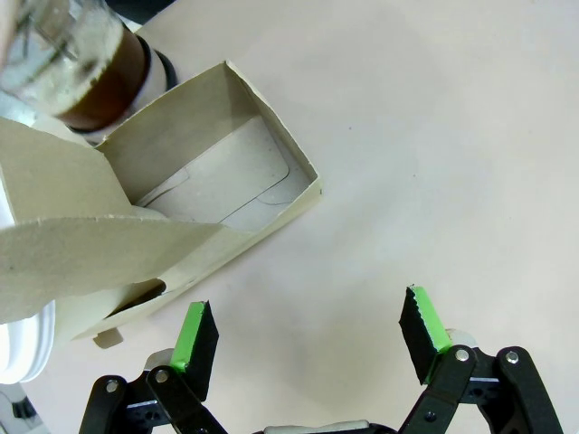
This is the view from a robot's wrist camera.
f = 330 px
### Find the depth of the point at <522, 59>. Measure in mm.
219

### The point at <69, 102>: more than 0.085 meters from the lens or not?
yes

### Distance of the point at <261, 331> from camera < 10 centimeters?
no

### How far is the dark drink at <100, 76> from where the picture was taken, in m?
0.161

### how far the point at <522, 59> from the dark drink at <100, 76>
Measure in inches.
13.3

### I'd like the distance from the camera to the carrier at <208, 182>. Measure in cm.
25.1

